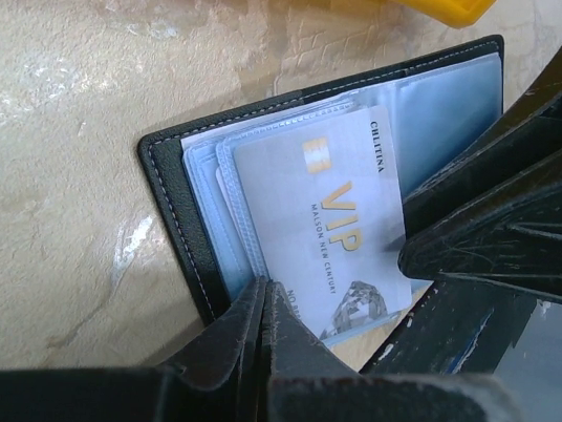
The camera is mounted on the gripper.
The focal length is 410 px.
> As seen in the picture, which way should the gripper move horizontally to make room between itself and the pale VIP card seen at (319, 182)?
left
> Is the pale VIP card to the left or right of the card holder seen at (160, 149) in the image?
right
